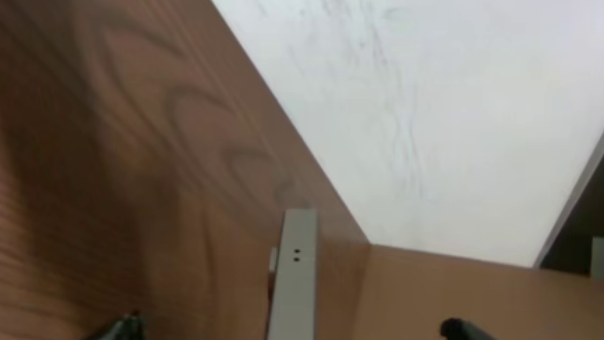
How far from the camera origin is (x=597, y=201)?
64.2 centimetres

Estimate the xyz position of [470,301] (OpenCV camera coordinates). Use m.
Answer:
(0.368, 0.288, 0.974)

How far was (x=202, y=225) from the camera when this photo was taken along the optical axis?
0.45 meters

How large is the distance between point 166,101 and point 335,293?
0.62 m

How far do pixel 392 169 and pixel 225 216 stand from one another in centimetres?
30.1

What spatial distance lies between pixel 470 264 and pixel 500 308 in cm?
11.2

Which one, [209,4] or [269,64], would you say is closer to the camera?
[209,4]

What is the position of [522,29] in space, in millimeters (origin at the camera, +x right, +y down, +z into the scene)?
(179, -114, 368)

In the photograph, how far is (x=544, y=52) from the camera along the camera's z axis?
385 mm

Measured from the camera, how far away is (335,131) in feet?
2.02

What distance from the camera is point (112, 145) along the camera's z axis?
1.074ft

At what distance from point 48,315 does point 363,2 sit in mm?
333

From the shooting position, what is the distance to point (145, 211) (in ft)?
1.20

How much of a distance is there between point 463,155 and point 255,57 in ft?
0.97

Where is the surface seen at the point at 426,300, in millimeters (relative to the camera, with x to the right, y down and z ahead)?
(279, 294, 1008)

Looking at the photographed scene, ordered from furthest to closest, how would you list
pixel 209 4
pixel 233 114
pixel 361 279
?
pixel 361 279, pixel 233 114, pixel 209 4

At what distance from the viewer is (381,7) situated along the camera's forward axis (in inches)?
15.16

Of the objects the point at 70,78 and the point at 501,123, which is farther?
the point at 501,123

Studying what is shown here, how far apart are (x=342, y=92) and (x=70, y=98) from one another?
302mm

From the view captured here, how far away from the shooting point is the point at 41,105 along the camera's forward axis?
0.898 feet

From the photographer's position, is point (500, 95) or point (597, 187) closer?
point (500, 95)

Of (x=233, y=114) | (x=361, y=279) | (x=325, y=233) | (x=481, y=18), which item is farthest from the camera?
(x=361, y=279)

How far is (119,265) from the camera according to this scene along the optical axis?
1.134 feet
